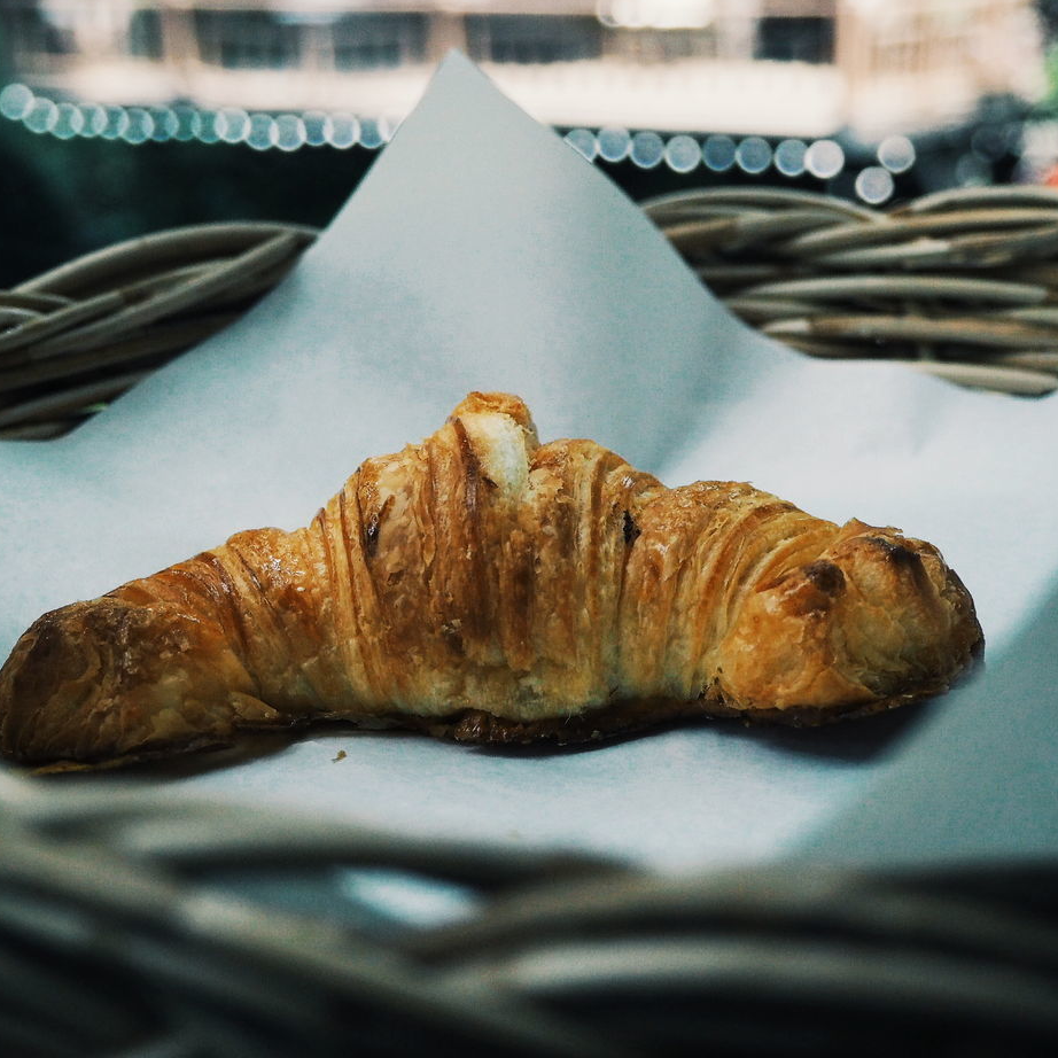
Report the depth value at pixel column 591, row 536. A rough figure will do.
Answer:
36 cm.
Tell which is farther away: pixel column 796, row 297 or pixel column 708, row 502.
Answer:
Pixel column 796, row 297.
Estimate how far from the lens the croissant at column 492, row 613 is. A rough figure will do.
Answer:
36 cm.
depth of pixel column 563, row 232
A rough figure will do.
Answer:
41 cm.
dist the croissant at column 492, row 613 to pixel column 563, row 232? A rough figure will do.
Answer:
9 cm.
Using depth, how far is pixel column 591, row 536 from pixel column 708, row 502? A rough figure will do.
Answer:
2 cm.
